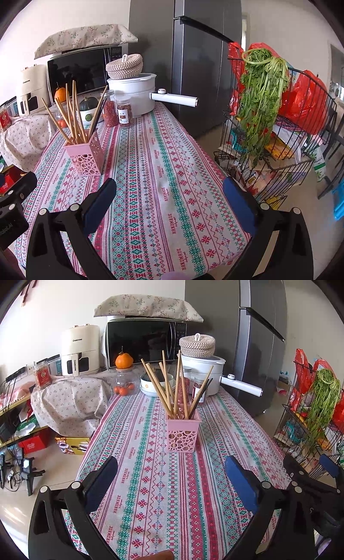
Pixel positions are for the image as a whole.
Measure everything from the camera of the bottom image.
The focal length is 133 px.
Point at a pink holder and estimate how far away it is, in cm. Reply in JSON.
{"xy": [182, 433], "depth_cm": 29.8}
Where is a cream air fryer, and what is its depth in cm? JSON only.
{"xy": [79, 351], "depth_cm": 48.8}
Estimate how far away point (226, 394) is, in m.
0.654
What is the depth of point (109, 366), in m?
0.578
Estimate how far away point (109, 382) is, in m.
0.631
